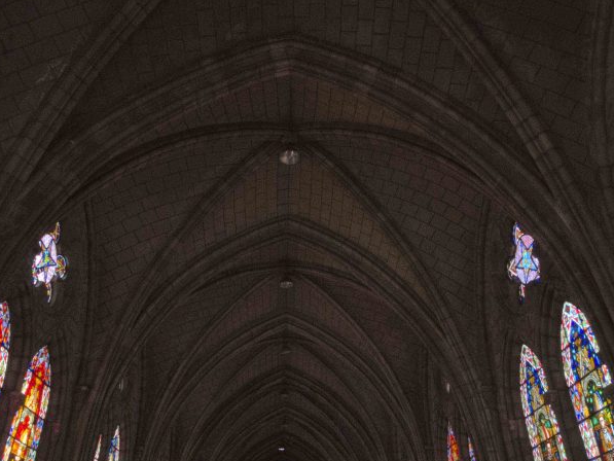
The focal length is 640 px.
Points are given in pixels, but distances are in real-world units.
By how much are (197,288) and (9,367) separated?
18.1ft

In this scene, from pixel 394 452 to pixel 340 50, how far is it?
1896cm

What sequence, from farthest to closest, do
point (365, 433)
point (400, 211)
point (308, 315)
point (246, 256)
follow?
point (365, 433), point (308, 315), point (246, 256), point (400, 211)

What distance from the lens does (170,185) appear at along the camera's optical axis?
14.5m

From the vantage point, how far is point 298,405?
101 ft

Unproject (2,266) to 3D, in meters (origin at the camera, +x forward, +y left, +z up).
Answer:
(10.12, 4.85, -0.57)

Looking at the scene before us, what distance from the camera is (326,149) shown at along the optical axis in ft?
47.6

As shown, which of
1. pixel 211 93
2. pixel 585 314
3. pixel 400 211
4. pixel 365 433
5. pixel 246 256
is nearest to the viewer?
pixel 585 314

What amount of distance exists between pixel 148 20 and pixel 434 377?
13.7 m

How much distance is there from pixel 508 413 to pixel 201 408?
49.2 feet

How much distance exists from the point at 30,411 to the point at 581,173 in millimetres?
11431

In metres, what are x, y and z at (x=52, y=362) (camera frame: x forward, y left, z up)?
(14.02, 5.61, -2.91)

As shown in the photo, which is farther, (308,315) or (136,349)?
(308,315)

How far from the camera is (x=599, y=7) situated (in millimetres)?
9585

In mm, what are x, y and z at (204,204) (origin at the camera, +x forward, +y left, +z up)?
(14943, 2409, 608)

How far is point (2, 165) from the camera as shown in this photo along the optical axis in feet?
33.2

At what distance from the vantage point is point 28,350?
12504 millimetres

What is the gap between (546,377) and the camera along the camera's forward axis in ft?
41.2

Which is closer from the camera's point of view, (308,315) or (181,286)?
(181,286)

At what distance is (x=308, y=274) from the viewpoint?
62.5ft

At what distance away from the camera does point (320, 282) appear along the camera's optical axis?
1958 centimetres

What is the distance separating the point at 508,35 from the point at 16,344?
417 inches

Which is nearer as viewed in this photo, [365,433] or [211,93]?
[211,93]
